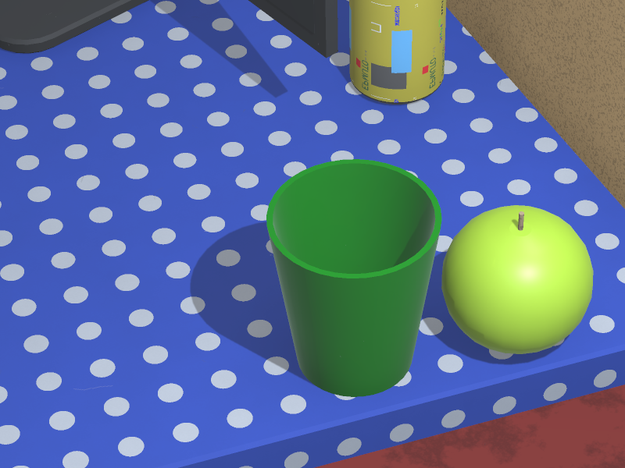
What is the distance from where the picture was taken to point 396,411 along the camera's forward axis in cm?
104.6

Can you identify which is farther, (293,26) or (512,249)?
(293,26)

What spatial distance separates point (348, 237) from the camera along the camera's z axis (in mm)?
1059

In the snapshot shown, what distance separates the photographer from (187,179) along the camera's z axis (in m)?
1.167

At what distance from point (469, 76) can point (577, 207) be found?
122mm

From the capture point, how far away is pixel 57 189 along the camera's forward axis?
1163 millimetres

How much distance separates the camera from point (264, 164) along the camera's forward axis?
3.854 feet

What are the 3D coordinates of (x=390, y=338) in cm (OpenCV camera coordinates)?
(3.7, 4.9, 102.0)

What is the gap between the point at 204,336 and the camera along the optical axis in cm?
108.1

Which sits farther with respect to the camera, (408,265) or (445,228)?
(445,228)

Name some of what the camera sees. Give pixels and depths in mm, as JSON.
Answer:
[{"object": "cup", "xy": [354, 235], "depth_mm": 1059}]

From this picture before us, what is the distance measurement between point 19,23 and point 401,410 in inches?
14.22

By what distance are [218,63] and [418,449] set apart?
1.077m

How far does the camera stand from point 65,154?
118.4 centimetres

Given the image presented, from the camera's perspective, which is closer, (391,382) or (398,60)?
(391,382)

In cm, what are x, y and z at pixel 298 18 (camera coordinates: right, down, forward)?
(-0.8, -11.2, 112.7)

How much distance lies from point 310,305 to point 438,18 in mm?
240

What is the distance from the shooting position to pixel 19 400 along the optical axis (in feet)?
3.451
